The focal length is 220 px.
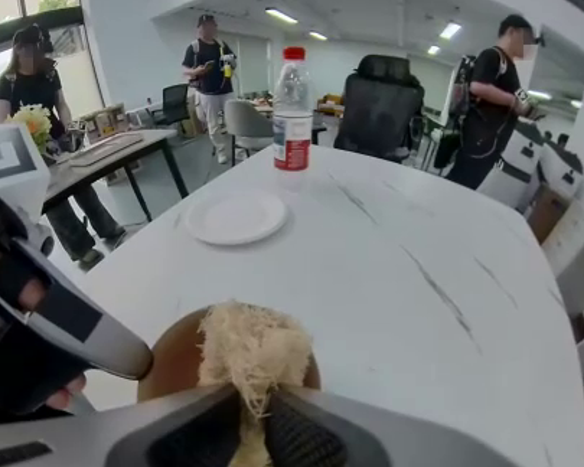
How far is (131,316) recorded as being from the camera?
18.1cm

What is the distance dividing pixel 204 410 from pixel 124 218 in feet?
7.297

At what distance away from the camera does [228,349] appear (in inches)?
3.70

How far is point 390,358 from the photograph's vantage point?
0.173 metres

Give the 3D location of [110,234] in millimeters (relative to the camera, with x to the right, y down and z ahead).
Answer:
(-1449, -53, 1407)

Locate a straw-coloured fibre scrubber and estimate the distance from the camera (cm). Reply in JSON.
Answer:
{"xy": [251, 349], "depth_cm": 9.2}

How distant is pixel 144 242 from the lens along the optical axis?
0.278 metres

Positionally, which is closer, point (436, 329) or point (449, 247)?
point (436, 329)

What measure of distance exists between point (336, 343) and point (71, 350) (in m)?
0.197

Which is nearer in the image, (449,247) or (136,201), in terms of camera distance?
(449,247)

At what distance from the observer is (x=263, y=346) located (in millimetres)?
93

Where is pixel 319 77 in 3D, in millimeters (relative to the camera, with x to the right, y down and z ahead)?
(831, -4214, 5488)

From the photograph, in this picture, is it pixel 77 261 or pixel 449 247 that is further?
pixel 77 261

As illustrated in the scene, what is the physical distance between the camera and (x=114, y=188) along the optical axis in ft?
7.236

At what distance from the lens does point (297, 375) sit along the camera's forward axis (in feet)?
0.310

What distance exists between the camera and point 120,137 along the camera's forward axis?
0.921 metres

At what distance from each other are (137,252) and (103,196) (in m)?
2.726

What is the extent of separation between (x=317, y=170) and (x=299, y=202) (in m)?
0.145
